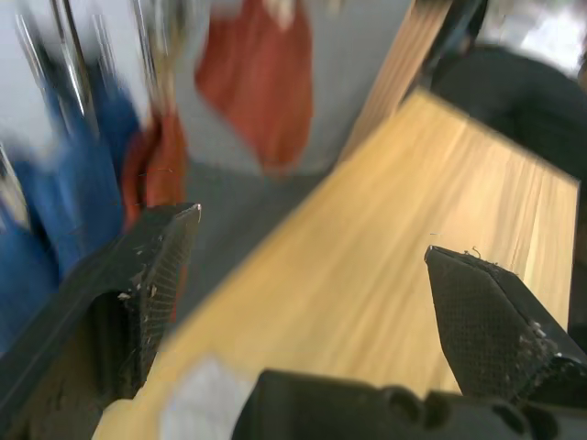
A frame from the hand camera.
The point at (x=506, y=352) — depth (cm)? Reply in plain English.
Answer: Roughly 6.8 centimeters from the viewpoint.
How far off is the point at (x=456, y=286) from whoever took this picture (cm)? Reply in plain English.
Answer: Somewhere near 8.6 centimeters.
What's the spatial distance between the point at (x=503, y=366) and the point at (x=506, y=352) (cm)? Reply in plain English.
Answer: Around 0.3 centimeters, point to point.
Which is the more faraway one, the point at (x=156, y=301) or the point at (x=437, y=273)? Reply in plain English.
Answer: The point at (x=437, y=273) is farther.
Are the camera and the point at (x=503, y=366) separated by more than 20 centimeters? Reply YES or NO.
Answer: NO.
More than 4.5 centimeters between the camera and the point at (x=173, y=236)? Reply YES or NO.
Answer: YES.
what is distance of the point at (x=475, y=283) to the camera
(Unit: cm) Reply in plain English.
Answer: 8.0 centimeters from the camera.
